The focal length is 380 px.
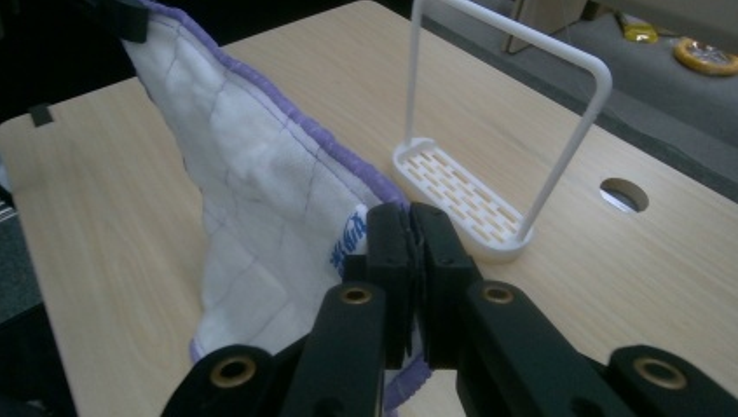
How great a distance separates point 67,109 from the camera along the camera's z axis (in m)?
0.483

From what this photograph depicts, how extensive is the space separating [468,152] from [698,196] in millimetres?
249

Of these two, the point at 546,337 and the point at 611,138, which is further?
the point at 611,138

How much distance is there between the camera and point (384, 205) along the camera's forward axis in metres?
0.110

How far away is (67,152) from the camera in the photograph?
435 millimetres

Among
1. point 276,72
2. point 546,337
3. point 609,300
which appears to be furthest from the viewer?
point 276,72

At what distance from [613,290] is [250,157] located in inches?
13.16

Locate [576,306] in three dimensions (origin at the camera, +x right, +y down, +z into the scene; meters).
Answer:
(0.180, 0.085, 0.329)

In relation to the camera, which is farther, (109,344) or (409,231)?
(109,344)

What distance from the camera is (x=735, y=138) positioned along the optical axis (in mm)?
1408

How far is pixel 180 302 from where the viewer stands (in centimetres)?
32.7

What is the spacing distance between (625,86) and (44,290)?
6.431 ft

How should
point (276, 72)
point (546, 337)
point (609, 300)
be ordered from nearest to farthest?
point (546, 337) → point (609, 300) → point (276, 72)

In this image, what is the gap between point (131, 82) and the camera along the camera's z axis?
0.520 meters

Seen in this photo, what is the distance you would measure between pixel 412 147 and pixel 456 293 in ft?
1.146

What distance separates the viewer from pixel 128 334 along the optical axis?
1.014ft

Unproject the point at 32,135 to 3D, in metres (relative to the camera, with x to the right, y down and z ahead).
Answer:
(-0.406, -0.088, 0.452)

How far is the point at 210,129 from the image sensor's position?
181mm

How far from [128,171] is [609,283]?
1.654 feet

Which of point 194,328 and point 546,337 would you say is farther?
point 194,328

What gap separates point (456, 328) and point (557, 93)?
5.672ft

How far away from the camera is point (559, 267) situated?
1.155ft

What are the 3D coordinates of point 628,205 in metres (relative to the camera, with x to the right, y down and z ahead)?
(0.283, -0.004, 0.411)
